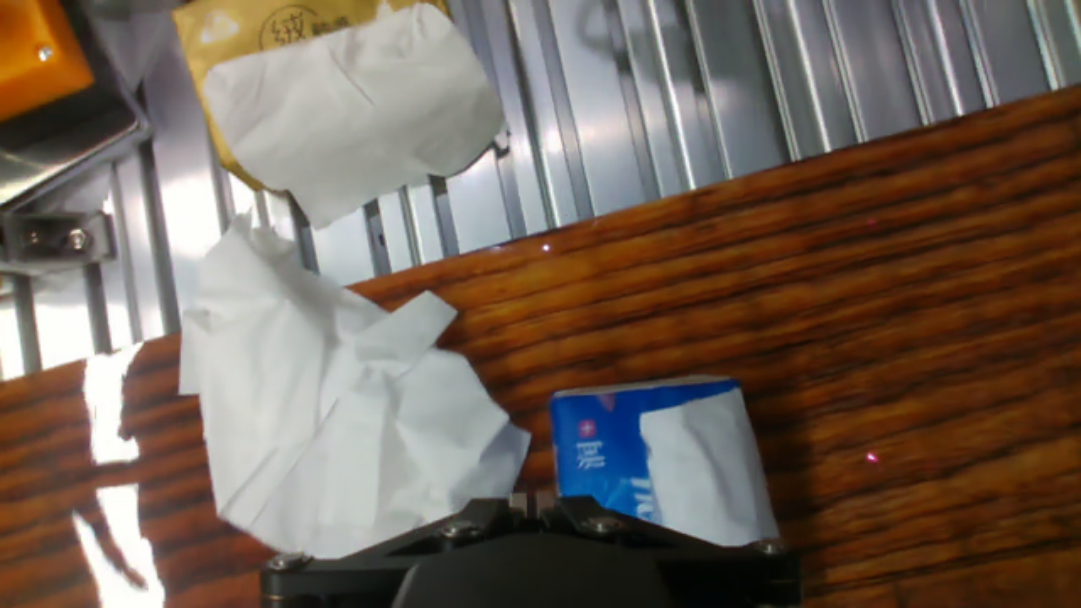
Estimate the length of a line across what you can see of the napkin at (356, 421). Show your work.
Real size ≈ 19.6 cm
Opposite edges: (181, 348), (511, 487)
Apparent size = √((511 - 181)² + (487 - 348)²) = 358 px
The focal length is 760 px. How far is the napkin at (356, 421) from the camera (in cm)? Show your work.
Depth = focal length × real size / apparent size = 760 × 19.6 / 358 = 41.6 cm
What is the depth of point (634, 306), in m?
0.43
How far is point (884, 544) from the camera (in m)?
0.41
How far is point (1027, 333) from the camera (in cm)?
42.6
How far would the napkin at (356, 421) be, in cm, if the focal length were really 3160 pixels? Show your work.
Depth = focal length × real size / apparent size = 3160 × 19.6 / 358 = 173.0 cm
